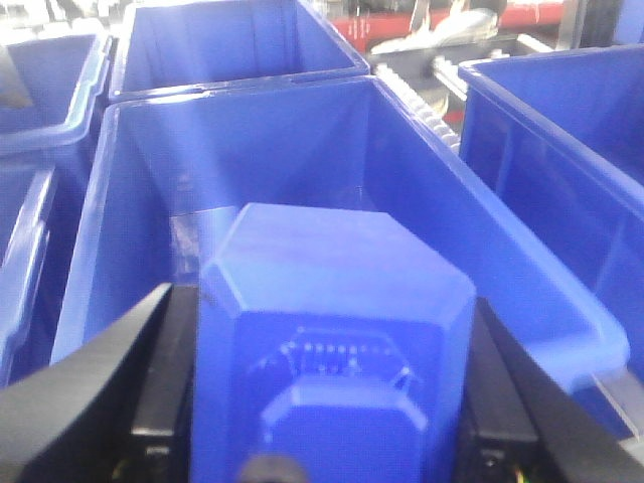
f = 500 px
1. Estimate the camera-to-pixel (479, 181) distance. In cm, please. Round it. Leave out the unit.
45
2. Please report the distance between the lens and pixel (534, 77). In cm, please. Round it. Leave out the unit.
72
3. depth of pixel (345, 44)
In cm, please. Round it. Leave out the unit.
75
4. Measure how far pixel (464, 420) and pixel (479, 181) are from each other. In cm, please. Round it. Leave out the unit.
40
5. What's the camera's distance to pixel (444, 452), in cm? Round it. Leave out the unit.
8
